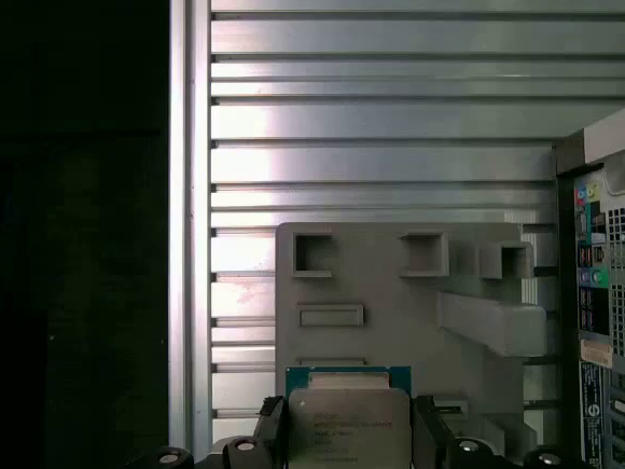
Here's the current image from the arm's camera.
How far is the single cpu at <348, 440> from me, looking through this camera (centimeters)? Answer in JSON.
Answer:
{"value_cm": 14.1}
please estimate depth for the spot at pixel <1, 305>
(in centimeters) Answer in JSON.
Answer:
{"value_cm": 109.4}
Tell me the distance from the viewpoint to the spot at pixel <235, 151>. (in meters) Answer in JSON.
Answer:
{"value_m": 0.288}
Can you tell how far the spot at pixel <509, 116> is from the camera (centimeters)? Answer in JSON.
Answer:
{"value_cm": 28.8}
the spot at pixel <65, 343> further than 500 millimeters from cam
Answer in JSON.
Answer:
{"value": true}
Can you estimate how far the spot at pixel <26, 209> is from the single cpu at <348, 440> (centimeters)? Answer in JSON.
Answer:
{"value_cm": 123.3}
